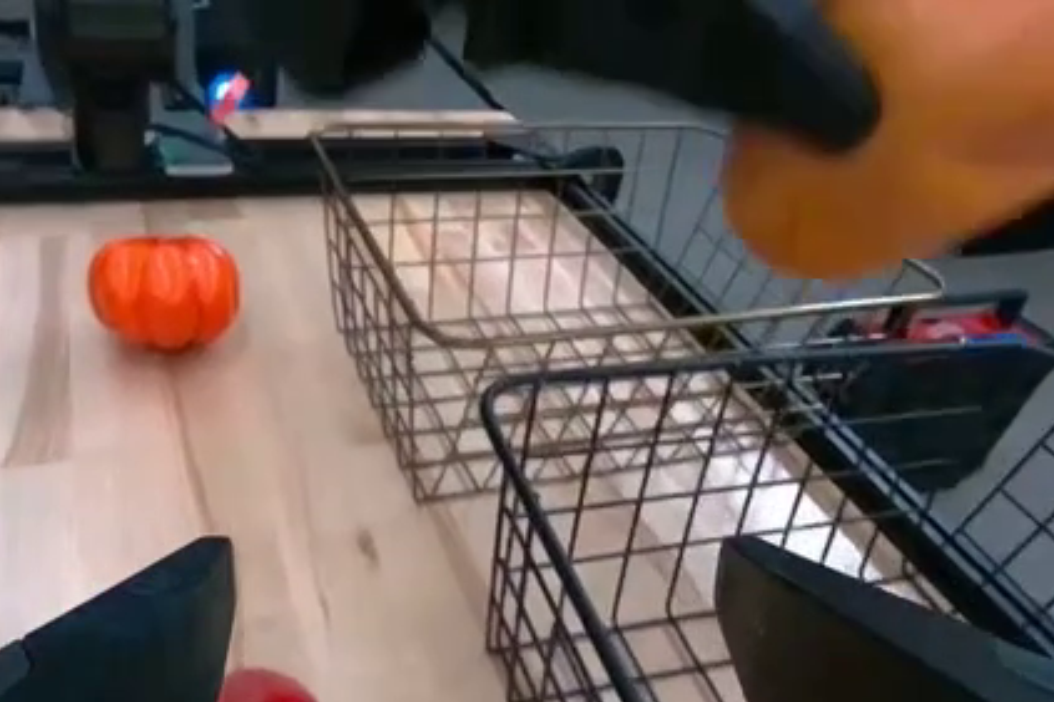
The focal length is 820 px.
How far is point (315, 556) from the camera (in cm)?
37.6
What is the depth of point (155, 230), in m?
0.58
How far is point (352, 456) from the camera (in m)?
0.43
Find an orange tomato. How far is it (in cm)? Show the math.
Pixel: (165, 277)
Opposite edges: (90, 293), (237, 293)
Size in the image = 237 - 90 = 147 px
Actual size ≈ 7.8 cm
Depth = focal length × actual size / size in the image = 820 × 7.8 / 147 = 43.5 cm
